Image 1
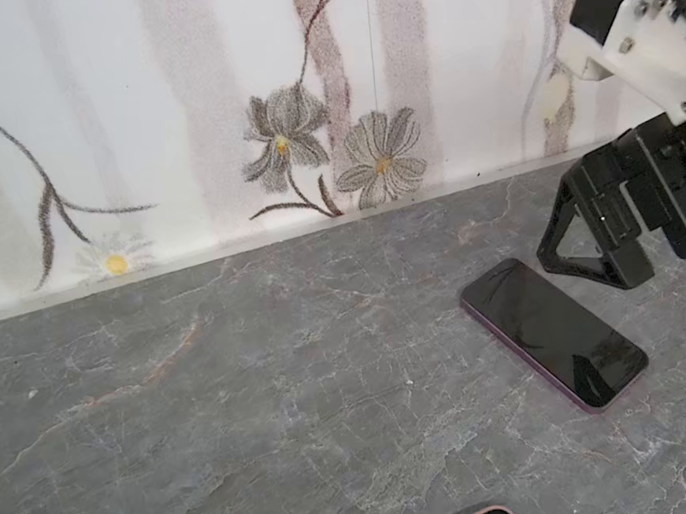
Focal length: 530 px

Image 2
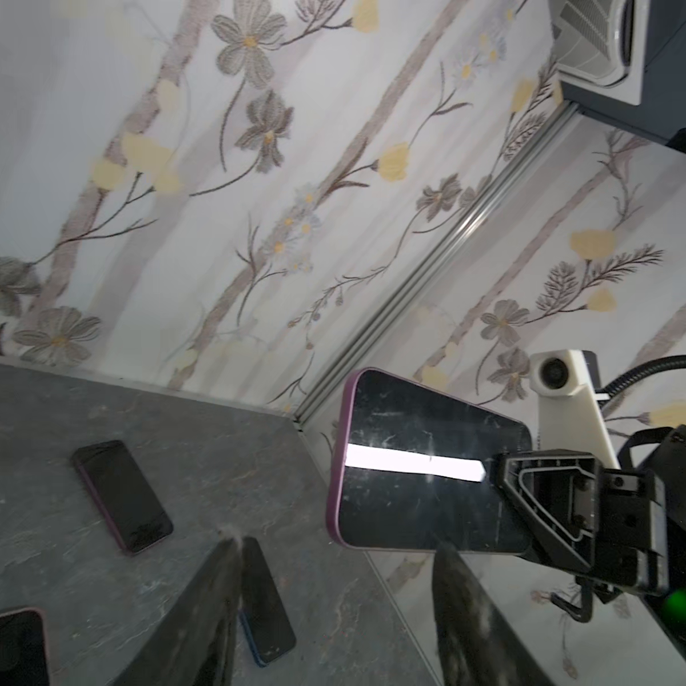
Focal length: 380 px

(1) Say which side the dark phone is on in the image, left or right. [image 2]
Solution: left
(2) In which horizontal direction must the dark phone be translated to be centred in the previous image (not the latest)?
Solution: left
